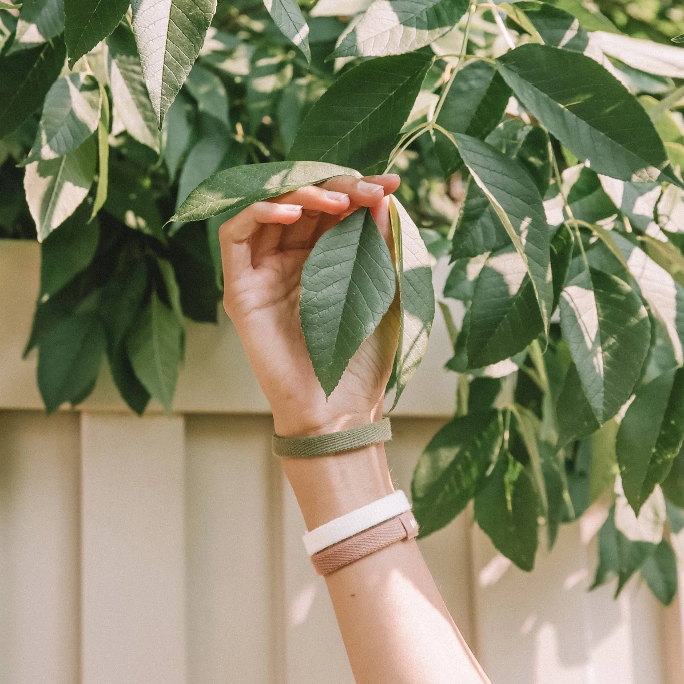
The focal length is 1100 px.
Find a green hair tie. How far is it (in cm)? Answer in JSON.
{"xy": [332, 441], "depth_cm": 59.2}
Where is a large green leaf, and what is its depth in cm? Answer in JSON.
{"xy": [410, 295], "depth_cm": 47.0}
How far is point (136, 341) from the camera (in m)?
0.721
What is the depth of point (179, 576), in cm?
76.1
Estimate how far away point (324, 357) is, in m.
0.462
